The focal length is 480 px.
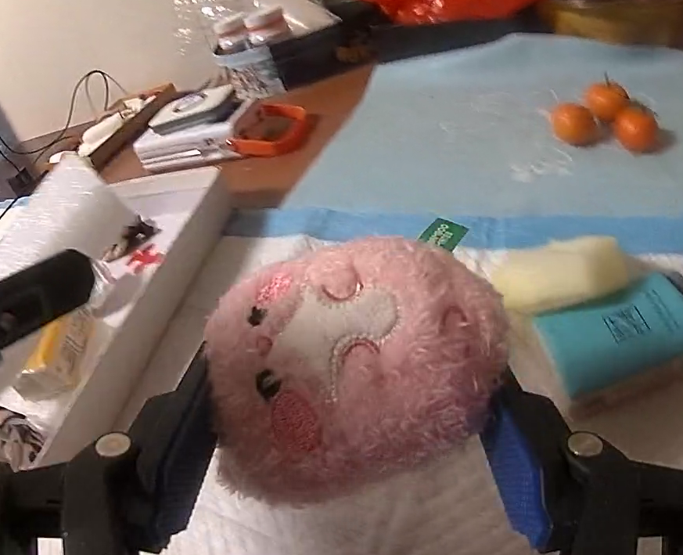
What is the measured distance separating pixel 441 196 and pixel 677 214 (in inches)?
6.59

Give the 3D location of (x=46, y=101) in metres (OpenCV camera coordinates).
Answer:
(-0.927, -0.521, 1.226)

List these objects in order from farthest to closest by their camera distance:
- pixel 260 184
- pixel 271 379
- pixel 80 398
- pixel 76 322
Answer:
pixel 260 184 → pixel 76 322 → pixel 80 398 → pixel 271 379

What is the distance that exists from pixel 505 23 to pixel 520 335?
1.157 ft

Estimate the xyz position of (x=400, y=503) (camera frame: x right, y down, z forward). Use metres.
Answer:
(0.025, 0.100, 0.195)

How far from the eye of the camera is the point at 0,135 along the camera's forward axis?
4.674ft

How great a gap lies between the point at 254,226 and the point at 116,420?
0.187 m

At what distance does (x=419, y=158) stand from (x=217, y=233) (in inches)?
6.90

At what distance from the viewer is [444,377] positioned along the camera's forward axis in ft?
0.301

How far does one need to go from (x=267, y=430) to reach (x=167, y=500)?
0.090ft

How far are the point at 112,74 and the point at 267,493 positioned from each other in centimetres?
124.2

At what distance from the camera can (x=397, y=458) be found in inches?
3.62

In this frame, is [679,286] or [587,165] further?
[587,165]

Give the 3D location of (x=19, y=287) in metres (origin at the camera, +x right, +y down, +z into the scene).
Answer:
(-0.093, 0.005, 0.117)

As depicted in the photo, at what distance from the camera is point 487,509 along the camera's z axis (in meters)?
0.180

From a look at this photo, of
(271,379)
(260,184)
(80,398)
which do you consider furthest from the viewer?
(260,184)

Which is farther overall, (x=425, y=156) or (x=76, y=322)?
(x=425, y=156)

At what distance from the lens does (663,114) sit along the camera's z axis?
1.055ft

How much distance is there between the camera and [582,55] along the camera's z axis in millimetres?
392

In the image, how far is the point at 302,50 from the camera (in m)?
0.541

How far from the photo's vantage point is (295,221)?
36.6 cm

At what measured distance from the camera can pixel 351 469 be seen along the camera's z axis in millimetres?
92

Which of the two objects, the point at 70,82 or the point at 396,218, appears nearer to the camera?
the point at 396,218
